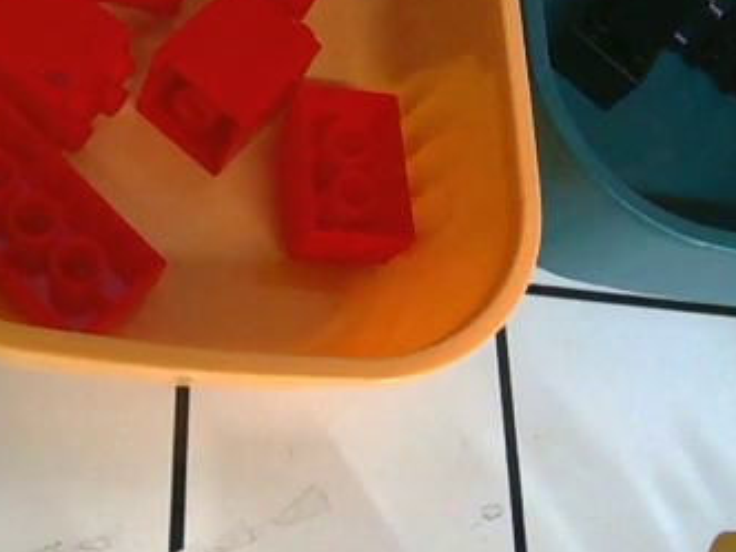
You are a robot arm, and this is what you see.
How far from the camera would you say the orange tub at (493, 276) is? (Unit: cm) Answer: 21.3 centimeters.
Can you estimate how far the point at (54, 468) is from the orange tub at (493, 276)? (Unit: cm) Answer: 11.9 centimeters.
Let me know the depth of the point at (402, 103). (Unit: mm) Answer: 280 millimeters.
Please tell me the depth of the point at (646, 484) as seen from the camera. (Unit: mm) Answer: 282 millimeters.
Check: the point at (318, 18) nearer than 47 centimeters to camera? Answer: Yes.
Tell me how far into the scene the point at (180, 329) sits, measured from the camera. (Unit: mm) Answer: 238 millimeters.
